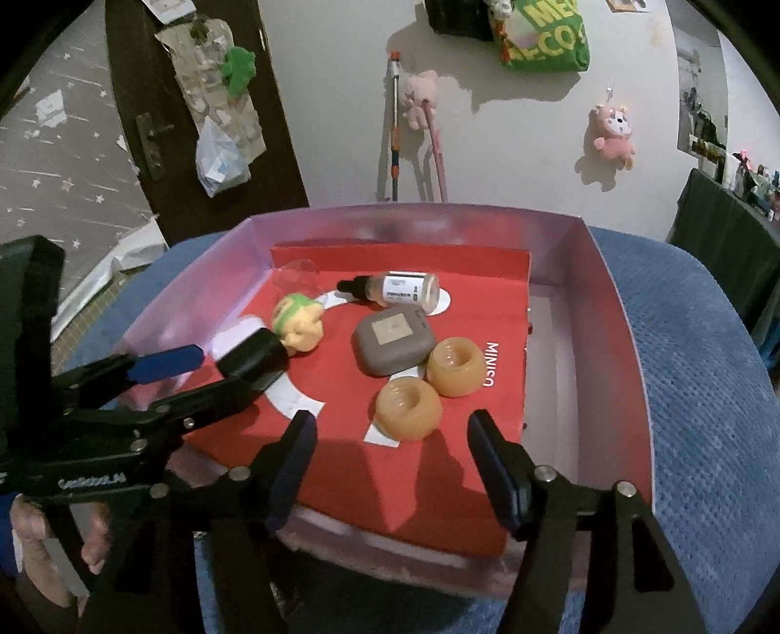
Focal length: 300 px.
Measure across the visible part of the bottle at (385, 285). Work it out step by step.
True size ≈ 7.2 cm
Endpoints: (351, 280), (439, 295)
Size in the image = sqrt((439 - 351)^2 + (295 - 280)^2) = 89 px
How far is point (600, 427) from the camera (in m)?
0.112
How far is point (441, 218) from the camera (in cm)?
21.8
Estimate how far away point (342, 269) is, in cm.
27.8
